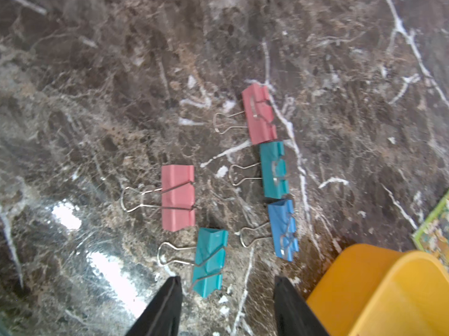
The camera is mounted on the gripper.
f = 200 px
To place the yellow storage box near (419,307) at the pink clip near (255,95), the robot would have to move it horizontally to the left in the image.
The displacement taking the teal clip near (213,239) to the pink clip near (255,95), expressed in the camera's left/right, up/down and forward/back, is 0.04 meters right, 0.12 meters up and 0.01 meters forward.
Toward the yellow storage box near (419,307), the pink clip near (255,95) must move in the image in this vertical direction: down.
